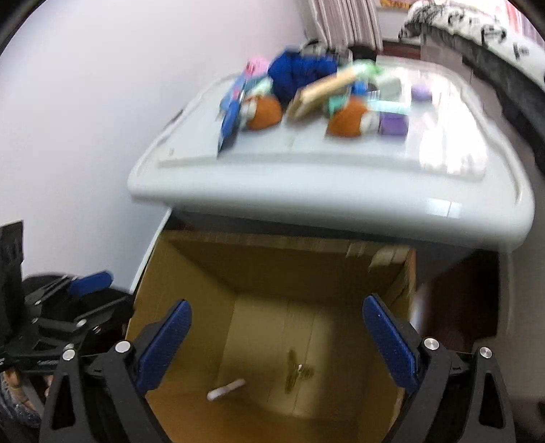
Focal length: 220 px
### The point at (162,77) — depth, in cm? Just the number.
54.4

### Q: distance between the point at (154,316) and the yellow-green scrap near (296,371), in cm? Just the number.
31.6

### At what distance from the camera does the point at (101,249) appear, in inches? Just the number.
18.8

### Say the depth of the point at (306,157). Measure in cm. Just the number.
24.4

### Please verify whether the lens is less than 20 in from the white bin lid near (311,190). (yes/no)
yes

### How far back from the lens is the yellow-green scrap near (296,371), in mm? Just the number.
399

